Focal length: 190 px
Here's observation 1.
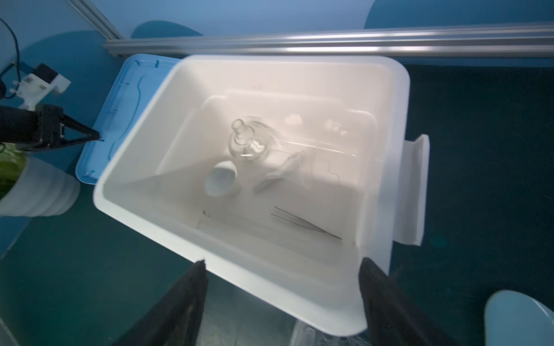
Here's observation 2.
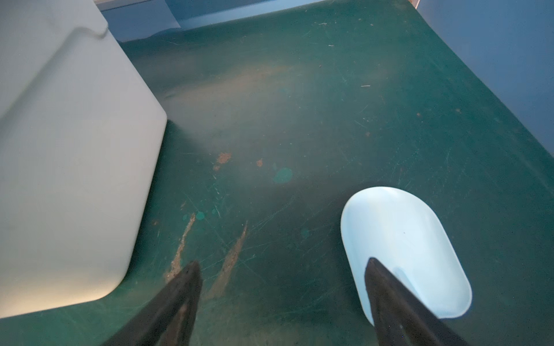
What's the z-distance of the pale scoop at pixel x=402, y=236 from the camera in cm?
about 14.8cm
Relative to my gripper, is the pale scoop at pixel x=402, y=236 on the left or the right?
right
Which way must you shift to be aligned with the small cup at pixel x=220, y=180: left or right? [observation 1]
left
